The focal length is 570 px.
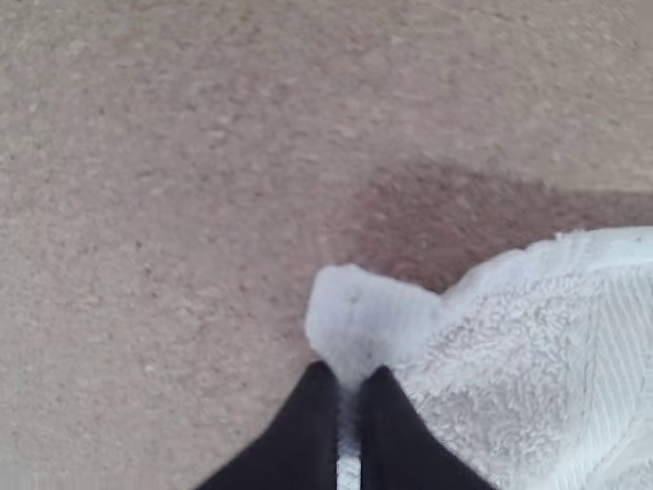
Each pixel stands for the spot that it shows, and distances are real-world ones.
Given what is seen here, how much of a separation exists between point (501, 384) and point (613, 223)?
0.153 feet

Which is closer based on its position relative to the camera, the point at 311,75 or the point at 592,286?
the point at 311,75

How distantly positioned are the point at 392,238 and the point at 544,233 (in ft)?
0.103

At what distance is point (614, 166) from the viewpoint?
0.100 m

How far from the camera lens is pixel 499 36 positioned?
8.8 centimetres

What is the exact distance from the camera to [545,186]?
0.328 ft

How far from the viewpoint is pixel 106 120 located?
3.42 inches

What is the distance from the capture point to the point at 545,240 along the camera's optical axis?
109 millimetres

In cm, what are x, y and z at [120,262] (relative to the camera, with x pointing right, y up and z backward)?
(-4.3, -0.1, -9.8)

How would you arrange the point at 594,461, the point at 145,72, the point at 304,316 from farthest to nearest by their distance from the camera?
the point at 594,461 → the point at 304,316 → the point at 145,72

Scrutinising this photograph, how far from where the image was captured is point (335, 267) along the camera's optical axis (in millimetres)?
103

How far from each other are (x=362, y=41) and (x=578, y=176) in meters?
0.048

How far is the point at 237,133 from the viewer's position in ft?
0.297

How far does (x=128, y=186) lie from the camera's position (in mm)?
92

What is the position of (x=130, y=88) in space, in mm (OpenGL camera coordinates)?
(-38, 28, -85)

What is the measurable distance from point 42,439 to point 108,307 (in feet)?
0.157

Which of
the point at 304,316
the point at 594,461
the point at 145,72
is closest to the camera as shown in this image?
the point at 145,72

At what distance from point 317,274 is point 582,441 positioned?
9.1 centimetres

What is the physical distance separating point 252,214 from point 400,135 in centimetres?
2.9

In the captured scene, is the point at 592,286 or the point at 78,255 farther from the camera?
the point at 592,286

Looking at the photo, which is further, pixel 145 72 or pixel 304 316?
pixel 304 316

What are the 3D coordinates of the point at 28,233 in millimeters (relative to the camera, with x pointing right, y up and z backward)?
(-63, 4, -93)

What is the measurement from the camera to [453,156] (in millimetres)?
96
